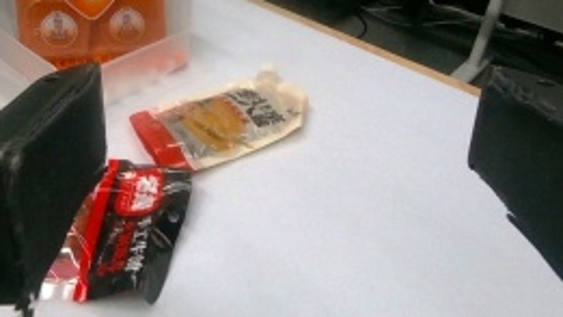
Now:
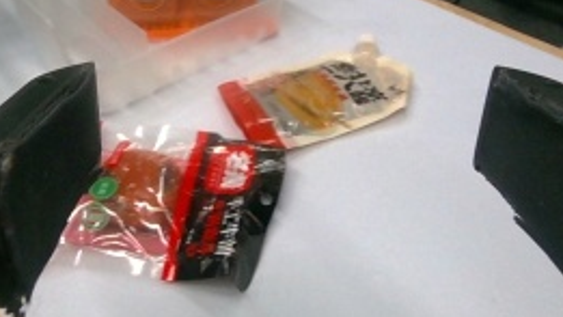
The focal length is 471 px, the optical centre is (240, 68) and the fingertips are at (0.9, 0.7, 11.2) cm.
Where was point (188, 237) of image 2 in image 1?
[99, 257]
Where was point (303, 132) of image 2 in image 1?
[208, 154]
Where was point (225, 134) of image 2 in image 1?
[135, 161]
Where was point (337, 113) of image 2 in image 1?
[240, 135]
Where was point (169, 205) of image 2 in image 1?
[80, 230]
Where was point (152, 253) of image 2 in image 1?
[63, 277]
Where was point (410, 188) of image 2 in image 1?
[306, 199]
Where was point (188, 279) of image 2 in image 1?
[99, 297]
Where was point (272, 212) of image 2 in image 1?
[180, 229]
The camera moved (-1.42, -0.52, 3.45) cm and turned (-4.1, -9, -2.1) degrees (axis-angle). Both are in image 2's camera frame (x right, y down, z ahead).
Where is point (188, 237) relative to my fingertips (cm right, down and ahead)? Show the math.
Same point in image 1: (99, 257)
Lens distortion: small
With the camera's turn undone = (99, 257) rotated by (4.1, 9, 2.1) degrees = (173, 210)
Parallax in y = 210 - 237 = -27 px
Pixels from centre = 210 - 68 = 142 px
Depth = (focal length × move down - pixels from centre × move ahead) / parallax = (471 × (-0.52) - 142 × 3.45) / (-27) = (-244.92 - 489.9) / (-27) = -734.82 / (-27) = 27.2 cm
Right of the camera = (x - centre x) × depth / focal length = (188 - 240) × 27.2 / 471 = -3.0 cm
Down from the camera = (y - centre y) × depth / focal length = (237 - 68) × 27.2 / 471 = 9.8 cm
Offset = (right, down, depth) - fingertips = (-3.0, 9.8, 27.2) - (0.9, 0.7, 11.2) = (-3.9, 9.1, 16.0) cm
If I closed now, would that point be between the fingertips? no
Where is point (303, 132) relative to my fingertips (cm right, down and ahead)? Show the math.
Same point in image 1: (208, 154)
Lens distortion: small
With the camera's turn undone = (208, 154) rotated by (4.1, 9, 2.1) degrees = (280, 120)
Parallax in x = 280 - 303 = -23 px
Pixels from centre = 280 - 240 = 40 px
Depth = (focal length × move right - pixels from centre × move ahead) / parallax = (471 × (-1.42) - 40 × 3.45) / (-23) = (-668.82 - 138) / (-23) = -806.82 / (-23) = 35.1 cm
Right of the camera = (x - centre x) × depth / focal length = (303 - 240) × 35.1 / 471 = 4.7 cm
Down from the camera = (y - centre y) × depth / focal length = (132 - 68) × 35.1 / 471 = 4.8 cm
Offset = (right, down, depth) - fingertips = (4.7, 4.8, 35.1) - (0.9, 0.7, 11.2) = (3.8, 4.1, 23.9) cm
If I closed now, would that point be between the fingertips? no
